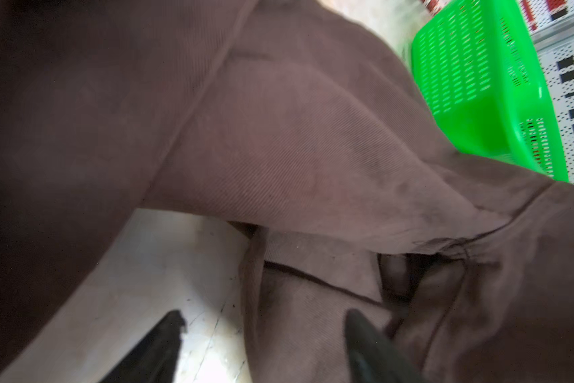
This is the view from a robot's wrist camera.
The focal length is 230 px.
1. Going by the picture, should the basket near (x=478, y=74) be shifted left or right to make it less off-centre?
left
2. Moving the basket near (x=478, y=74) away from the photo's centre by pulling: which side is the puller on, left or right?
right
